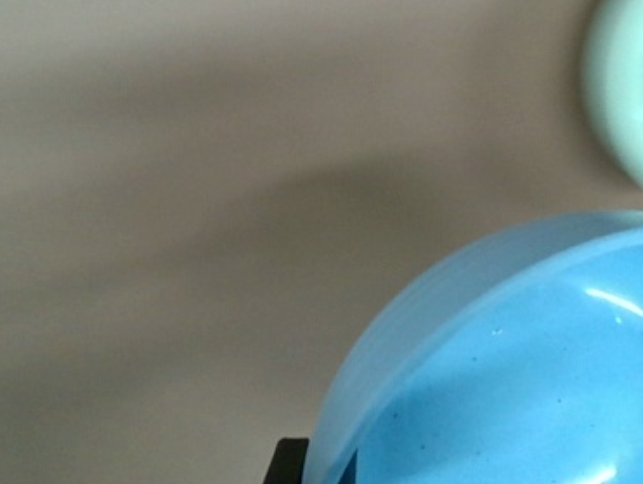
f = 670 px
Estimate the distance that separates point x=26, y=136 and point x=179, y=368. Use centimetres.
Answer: I'd say 13.0 centimetres.
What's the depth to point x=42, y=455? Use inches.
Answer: Estimated at 13.3 inches.
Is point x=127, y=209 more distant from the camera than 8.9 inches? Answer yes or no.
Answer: Yes.
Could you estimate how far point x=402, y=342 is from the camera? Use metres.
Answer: Depth: 0.130 metres.
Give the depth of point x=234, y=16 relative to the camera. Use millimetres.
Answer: The camera is 280 millimetres from point x=234, y=16.
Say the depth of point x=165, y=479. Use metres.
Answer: About 0.358 metres from the camera.
